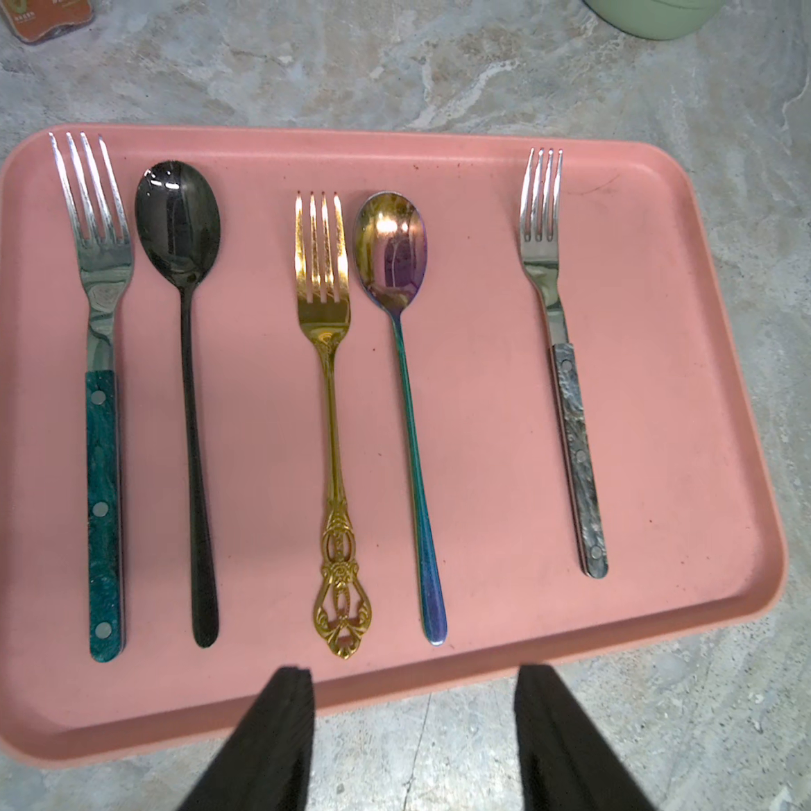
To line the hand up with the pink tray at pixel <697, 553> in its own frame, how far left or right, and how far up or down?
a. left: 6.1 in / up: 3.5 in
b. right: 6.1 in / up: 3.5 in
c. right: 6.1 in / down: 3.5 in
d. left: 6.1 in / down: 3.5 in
c.
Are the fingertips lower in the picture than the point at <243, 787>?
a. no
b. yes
a.
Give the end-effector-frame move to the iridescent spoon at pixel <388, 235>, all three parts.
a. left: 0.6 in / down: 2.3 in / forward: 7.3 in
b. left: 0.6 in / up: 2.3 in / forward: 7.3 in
b.
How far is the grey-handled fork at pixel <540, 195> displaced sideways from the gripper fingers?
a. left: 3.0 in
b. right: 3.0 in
b.
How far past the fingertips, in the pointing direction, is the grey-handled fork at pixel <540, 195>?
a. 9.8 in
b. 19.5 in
a.
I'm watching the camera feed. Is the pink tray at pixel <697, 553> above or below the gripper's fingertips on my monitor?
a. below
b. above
b.
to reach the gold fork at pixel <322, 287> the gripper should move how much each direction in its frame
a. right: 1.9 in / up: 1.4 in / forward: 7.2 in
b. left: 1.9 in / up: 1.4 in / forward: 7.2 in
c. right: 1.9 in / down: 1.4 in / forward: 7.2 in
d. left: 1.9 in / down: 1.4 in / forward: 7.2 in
b.
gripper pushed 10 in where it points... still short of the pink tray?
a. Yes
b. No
b.
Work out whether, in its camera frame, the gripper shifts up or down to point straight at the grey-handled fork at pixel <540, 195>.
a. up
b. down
a.
